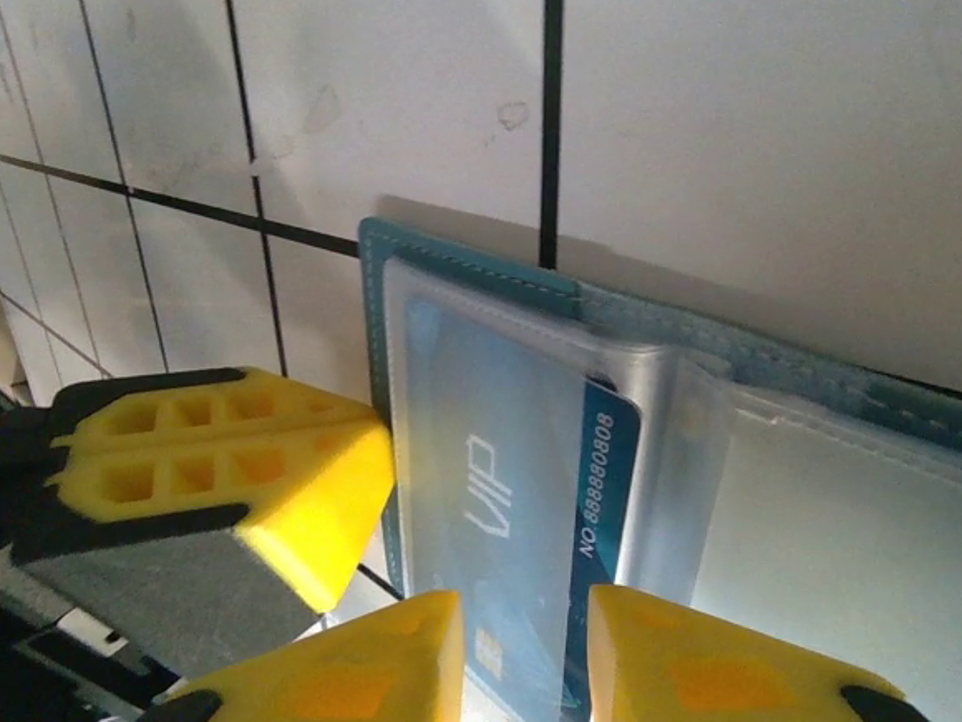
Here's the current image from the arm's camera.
Q1. quick check: the blue credit card at x=601, y=475 left or right of the tool tip
A1. right

Q2. How much farther forward along the tool axis is the blue credit card at x=601, y=475 than the fingertips? (in millimetres) Just the number.
A2. 15

Q3. Does the robot need to move its hand up or down, as its camera sees things, to point at the blue credit card at x=601, y=475?
A3. up

